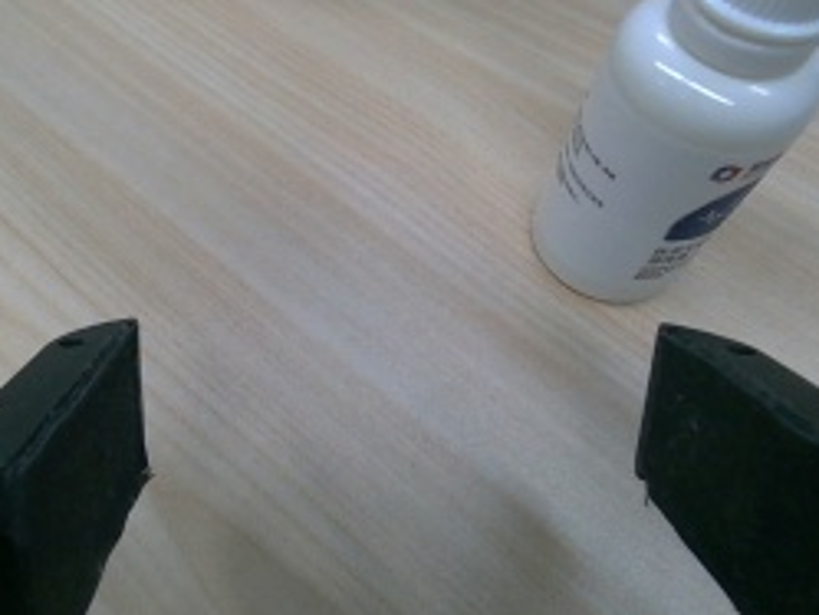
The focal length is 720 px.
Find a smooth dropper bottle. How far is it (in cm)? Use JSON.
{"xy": [692, 120], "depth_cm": 10.1}
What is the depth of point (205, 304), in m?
0.140
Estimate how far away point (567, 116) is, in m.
0.167
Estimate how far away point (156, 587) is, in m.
0.115
